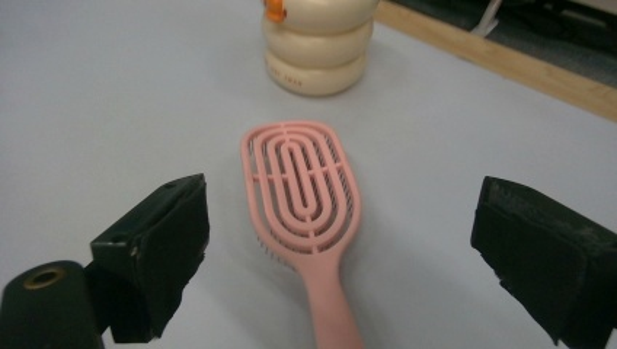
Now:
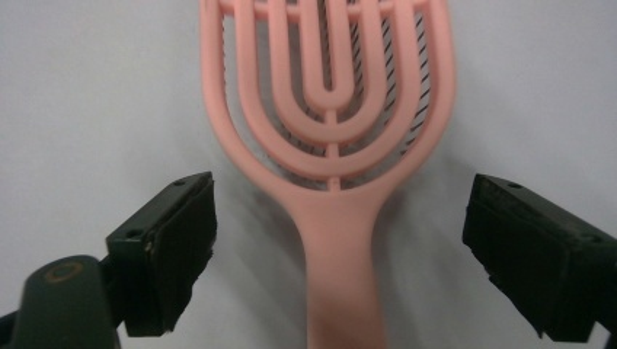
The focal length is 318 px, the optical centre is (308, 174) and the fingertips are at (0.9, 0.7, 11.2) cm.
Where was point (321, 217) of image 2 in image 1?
[311, 267]
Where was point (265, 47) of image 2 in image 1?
[274, 192]
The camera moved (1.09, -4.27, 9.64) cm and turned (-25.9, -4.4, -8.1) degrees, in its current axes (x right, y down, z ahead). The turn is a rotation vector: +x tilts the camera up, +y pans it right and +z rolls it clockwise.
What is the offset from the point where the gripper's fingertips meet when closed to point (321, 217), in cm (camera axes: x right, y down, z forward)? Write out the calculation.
Match in image 1: (311, 267)
Lens distortion: small
With the camera's turn undone = (311, 267) rotated by (25.9, 4.4, 8.1) degrees = (333, 122)
Parallax in y = 122 - 217 = -95 px
Pixels from centre = 122 - 174 = -52 px
Depth = (focal length * move down - pixels from centre * move ahead) / parallax = (318 * (-4.27) - (-52) * 9.64) / (-95) = (-1357.86 - (-501.28)) / (-95) = -856.58 / (-95) = 9.0 cm
Right of the camera = (x - centre x) * depth / focal length = (321 - 308) * 9.0 / 318 = 0.4 cm
Down from the camera = (y - centre y) * depth / focal length = (217 - 174) * 9.0 / 318 = 1.2 cm
From the fingertips = (right, down, depth) - fingertips = (0.4, 1.2, 9.0) - (0.9, 0.7, 11.2) = (-0.5, 0.5, -2.2) cm
Between the fingers? yes
